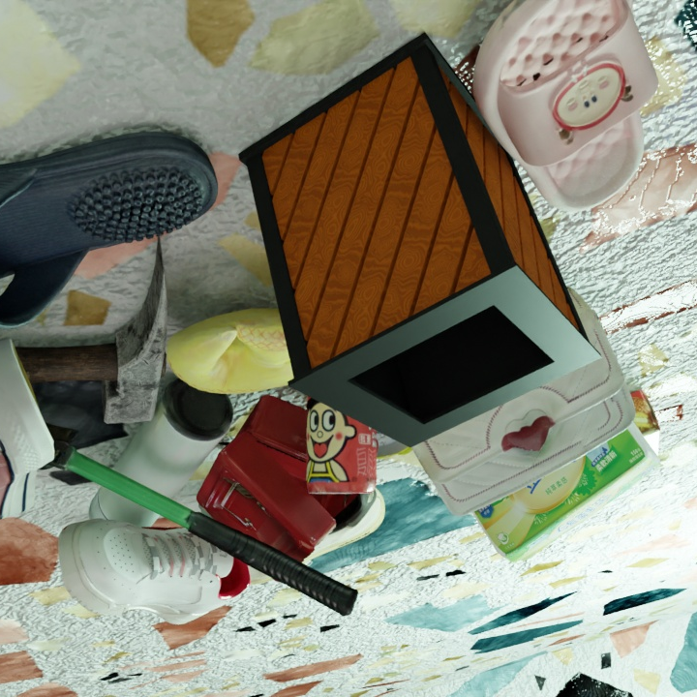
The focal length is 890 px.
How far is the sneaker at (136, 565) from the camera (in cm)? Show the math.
Opposite edges: (59, 548), (234, 570)
True span across the line of sight ≈ 16.8 cm
Span in pixels = √((234 − 59)² + (570 − 548)²) = 176 px
Distance = focal length × true span ÷ span in pixels = 890 × 16.8 ÷ 176 = 85.0 cm
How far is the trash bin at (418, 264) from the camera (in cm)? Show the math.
Opposite edges: (321, 98), (471, 418)
True span across the line of sight ≈ 22.0 cm
Span in pixels = √((471 − 321)² + (418 − 98)²) = 353 px
Distance = focal length × true span ÷ span in pixels = 890 × 22.0 ÷ 353 = 55.5 cm
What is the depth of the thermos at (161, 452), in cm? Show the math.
Opposite edges: (207, 392), (117, 520)
True span across the line of sight ≈ 14.8 cm
Span in pixels = √((207 − 117)² + (520 − 392)²) = 156 px
Distance = focal length × true span ÷ span in pixels = 890 × 14.8 ÷ 156 = 84.4 cm
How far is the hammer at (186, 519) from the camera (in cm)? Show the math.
Opposite edges: (54, 444), (351, 609)
True span across the line of sight ≈ 29.1 cm
Span in pixels = √((351 − 54)² + (609 − 444)²) = 340 px
Distance = focal length × true span ÷ span in pixels = 890 × 29.1 ÷ 340 = 76.2 cm
